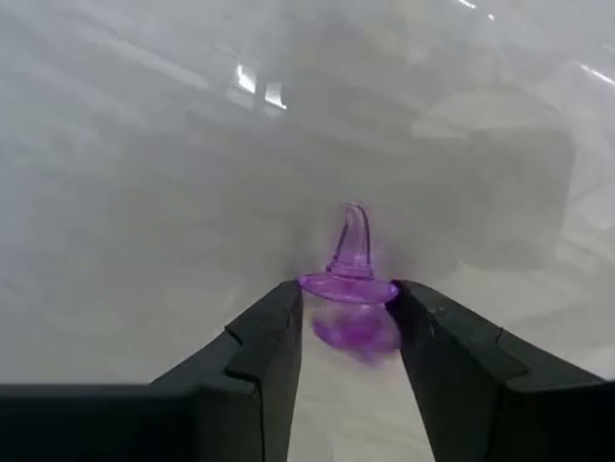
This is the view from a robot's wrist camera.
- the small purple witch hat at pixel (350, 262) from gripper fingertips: 1.6 cm
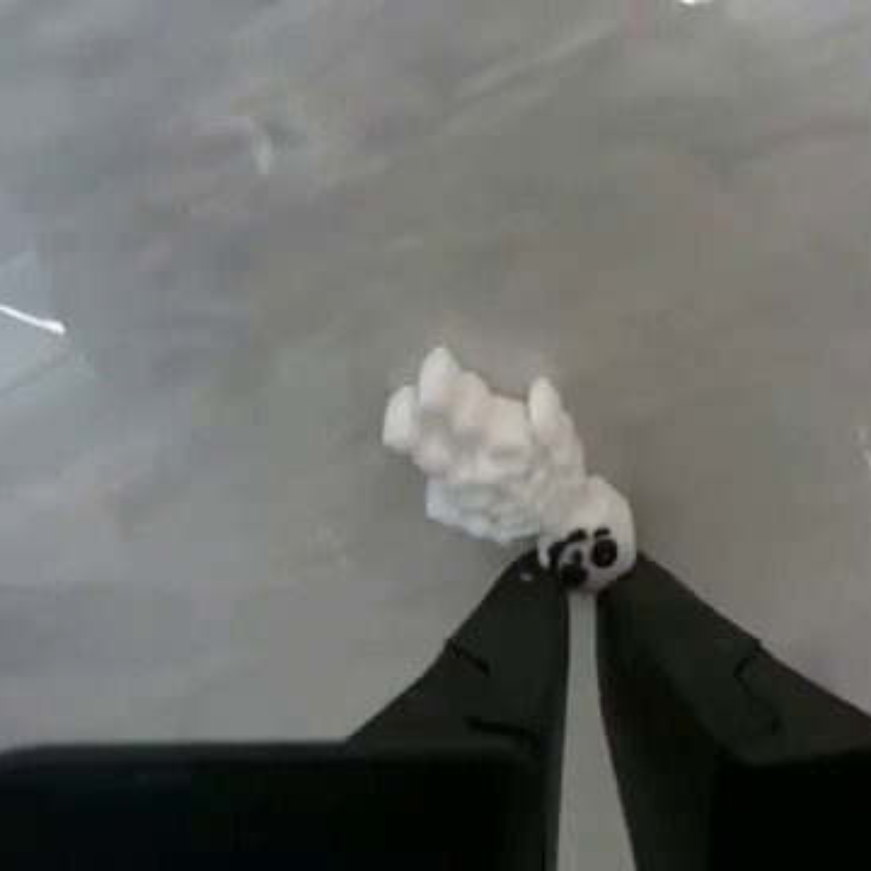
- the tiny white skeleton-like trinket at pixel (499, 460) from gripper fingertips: 3.5 cm
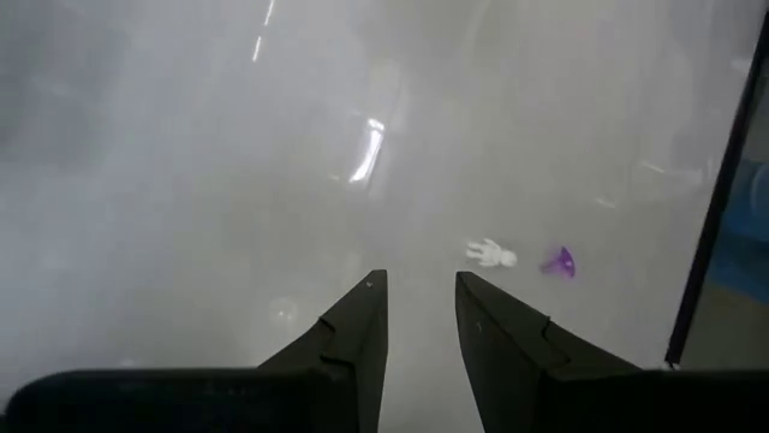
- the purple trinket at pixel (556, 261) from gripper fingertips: 21.3 cm
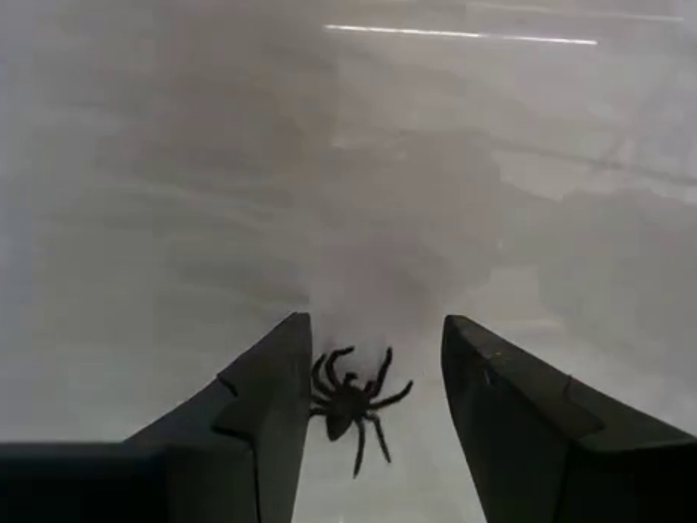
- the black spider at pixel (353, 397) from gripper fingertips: 1.8 cm
